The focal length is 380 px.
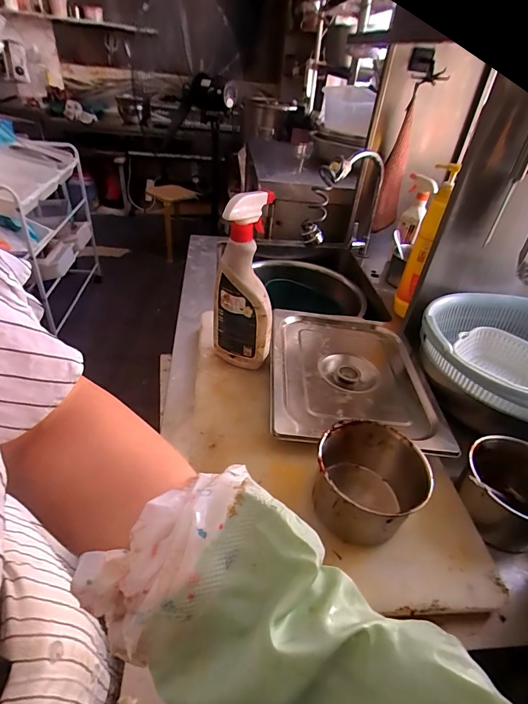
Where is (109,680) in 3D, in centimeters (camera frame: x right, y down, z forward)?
(-13.7, 29.1, 34.0)

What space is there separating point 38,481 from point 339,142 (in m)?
1.334

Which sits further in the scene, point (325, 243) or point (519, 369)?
point (325, 243)

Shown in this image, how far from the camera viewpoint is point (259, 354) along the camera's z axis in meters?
0.622

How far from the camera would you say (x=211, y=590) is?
170mm

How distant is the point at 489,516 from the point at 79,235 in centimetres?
208.0

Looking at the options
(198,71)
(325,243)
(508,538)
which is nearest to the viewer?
(508,538)

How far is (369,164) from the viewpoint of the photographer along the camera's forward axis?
1.023m

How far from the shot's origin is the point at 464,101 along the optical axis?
99.4 cm

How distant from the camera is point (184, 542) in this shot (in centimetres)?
17.5

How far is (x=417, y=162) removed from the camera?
1251 mm

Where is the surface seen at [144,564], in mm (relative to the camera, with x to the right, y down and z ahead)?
(-55, 99, 178)

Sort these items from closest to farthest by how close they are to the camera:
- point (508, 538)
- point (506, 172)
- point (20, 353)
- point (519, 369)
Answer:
point (20, 353), point (508, 538), point (506, 172), point (519, 369)

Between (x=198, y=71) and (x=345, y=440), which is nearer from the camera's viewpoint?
(x=345, y=440)

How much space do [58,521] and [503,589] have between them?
0.447m

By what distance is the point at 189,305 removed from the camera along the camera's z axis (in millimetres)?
834

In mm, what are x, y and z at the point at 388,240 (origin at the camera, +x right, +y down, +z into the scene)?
(355, -318, 1095)

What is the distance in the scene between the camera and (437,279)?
0.754m

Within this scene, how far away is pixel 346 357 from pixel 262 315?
18.7 cm

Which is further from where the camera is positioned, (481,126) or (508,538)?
(481,126)

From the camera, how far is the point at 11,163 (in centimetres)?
162.6

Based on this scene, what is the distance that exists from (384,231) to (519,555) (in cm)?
85.7

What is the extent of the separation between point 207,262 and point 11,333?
889mm
